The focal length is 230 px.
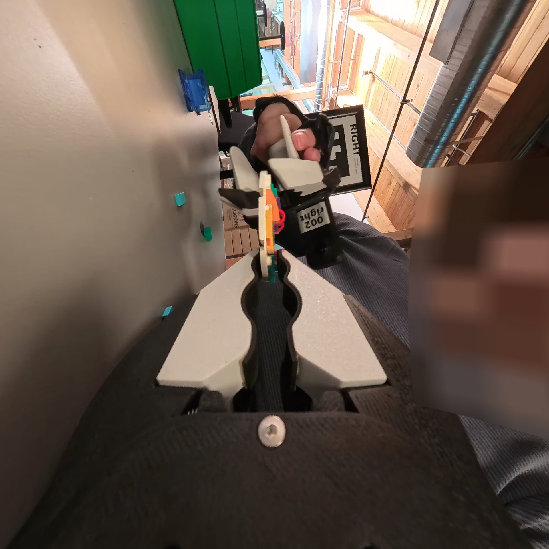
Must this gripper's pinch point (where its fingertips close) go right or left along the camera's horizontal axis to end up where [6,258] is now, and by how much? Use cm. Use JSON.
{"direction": "left", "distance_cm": 6.0}

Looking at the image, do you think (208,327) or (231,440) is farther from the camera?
(208,327)

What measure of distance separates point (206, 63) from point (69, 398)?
442 millimetres

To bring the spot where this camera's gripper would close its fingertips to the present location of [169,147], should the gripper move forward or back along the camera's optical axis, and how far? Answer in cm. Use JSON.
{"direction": "forward", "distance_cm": 2.3}

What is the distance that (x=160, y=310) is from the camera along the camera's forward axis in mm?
118

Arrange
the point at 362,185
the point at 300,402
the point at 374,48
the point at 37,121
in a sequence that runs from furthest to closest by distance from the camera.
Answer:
the point at 374,48, the point at 362,185, the point at 300,402, the point at 37,121

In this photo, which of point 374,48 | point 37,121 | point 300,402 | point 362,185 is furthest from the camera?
point 374,48

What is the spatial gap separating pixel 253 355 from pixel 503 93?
3432mm

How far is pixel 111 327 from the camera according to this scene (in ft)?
0.263

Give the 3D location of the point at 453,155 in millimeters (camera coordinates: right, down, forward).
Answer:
(2232, -1486, 2874)

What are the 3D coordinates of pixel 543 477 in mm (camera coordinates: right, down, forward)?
(211, 159, 181)

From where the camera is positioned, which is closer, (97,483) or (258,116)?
(97,483)

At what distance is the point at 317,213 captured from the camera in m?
0.288

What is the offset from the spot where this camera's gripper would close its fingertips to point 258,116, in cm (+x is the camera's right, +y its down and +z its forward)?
(-1.7, -15.1, 8.9)

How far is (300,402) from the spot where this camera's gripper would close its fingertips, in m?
0.169

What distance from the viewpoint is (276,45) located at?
494.5 centimetres

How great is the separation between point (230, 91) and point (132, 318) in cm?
41.1

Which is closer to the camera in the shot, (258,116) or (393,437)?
(393,437)

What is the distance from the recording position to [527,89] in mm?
1711

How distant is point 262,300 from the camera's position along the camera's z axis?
301 mm

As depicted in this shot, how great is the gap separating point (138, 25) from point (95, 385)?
224 mm

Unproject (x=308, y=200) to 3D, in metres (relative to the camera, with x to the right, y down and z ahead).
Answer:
(0.037, -0.080, 0.251)

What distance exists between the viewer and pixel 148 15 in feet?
0.596

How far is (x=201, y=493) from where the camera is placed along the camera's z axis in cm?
4.2

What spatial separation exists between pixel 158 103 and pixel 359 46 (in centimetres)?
661.4

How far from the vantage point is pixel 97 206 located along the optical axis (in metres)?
0.084
